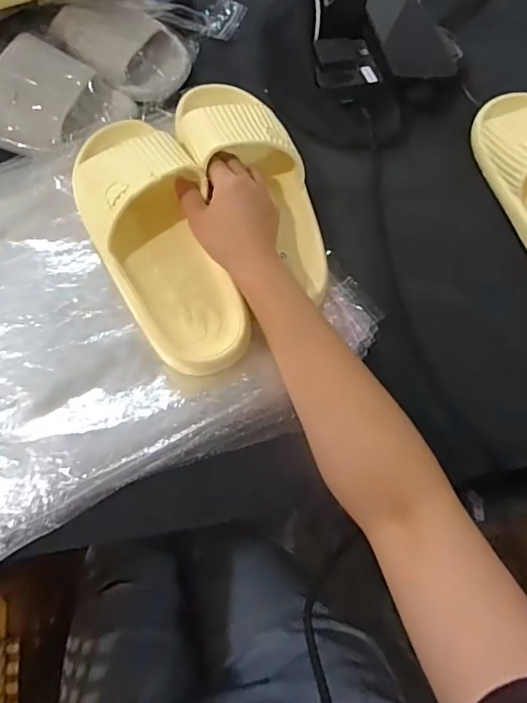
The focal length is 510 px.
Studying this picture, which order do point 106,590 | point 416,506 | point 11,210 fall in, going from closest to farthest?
point 416,506, point 11,210, point 106,590

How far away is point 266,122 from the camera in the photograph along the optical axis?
46.2 centimetres

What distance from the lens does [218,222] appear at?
0.41 m

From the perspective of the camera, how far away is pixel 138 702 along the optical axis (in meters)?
0.60

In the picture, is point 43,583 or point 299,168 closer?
point 299,168

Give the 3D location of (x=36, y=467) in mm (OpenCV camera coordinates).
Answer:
(-166, 81, 382)

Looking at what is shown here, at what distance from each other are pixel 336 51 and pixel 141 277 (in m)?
0.34

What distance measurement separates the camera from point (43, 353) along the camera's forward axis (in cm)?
42.0

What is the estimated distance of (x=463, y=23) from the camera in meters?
0.65

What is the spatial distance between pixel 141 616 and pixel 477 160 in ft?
2.15

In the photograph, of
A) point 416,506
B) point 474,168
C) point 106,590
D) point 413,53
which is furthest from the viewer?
point 106,590

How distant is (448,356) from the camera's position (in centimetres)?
46.1

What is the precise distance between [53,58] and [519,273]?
50.3cm

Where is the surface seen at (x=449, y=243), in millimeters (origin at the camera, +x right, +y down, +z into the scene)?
(178, -108, 491)

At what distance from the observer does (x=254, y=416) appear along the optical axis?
1.383 feet

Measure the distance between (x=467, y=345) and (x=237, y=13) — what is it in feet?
1.58

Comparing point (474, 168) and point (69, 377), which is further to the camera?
point (474, 168)

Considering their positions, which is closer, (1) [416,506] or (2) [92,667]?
(1) [416,506]

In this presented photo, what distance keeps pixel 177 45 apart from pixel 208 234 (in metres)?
0.31

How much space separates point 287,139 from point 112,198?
17.3cm

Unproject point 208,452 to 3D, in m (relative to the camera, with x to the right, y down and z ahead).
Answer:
(-0.044, 0.074, 0.414)

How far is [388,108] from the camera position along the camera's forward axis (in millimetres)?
527

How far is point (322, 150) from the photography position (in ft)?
1.75
